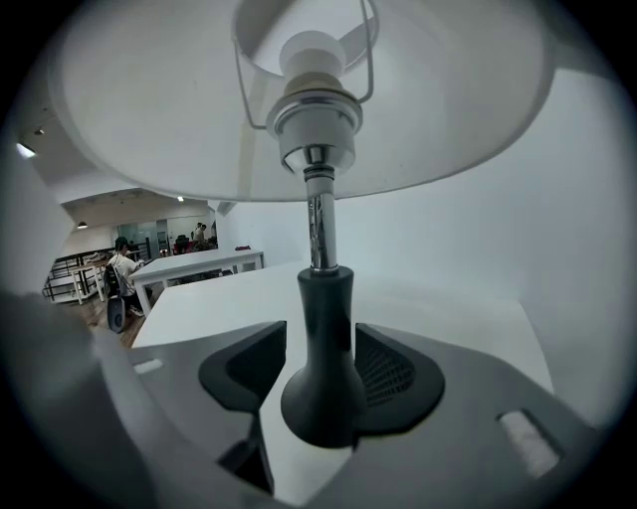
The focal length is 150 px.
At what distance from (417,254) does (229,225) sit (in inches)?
100.05

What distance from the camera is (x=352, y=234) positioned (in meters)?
0.469

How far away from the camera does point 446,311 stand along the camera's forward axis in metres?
0.221

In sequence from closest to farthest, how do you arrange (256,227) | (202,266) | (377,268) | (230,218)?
(377,268) → (202,266) → (256,227) → (230,218)

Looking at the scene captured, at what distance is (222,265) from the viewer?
37.32 inches

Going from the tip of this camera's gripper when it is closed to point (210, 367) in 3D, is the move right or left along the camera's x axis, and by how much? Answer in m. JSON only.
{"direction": "left", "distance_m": 0.035}

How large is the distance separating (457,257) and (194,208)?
15.957 ft

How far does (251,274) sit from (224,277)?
0.329 ft

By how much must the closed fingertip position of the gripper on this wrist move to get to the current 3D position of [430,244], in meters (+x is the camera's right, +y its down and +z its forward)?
(0.253, -0.067, 0.188)

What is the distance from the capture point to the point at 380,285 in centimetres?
36.4

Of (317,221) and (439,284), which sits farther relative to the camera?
(439,284)

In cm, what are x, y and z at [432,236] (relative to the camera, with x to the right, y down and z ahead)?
(24.8, -3.1, 28.9)

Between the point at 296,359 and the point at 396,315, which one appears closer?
the point at 296,359

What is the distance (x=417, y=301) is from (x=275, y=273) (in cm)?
44.3

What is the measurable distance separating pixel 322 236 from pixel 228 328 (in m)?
0.260

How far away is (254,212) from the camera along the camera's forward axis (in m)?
1.198

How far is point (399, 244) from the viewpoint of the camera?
354 mm

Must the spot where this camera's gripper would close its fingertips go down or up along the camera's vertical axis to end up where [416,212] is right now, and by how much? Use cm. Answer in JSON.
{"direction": "up", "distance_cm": 14.2}

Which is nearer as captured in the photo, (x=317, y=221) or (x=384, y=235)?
(x=317, y=221)

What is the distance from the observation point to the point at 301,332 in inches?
8.41

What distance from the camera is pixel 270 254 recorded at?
1029mm

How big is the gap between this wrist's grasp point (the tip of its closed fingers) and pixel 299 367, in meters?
0.095

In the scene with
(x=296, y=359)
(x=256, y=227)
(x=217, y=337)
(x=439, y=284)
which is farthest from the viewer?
(x=256, y=227)

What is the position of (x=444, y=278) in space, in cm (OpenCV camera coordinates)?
(27.3, 6.4, 27.5)

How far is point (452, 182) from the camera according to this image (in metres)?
0.236

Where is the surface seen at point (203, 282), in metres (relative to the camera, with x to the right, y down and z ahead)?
(-0.399, 0.111, 0.427)

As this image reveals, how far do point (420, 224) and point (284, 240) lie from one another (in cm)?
69.2
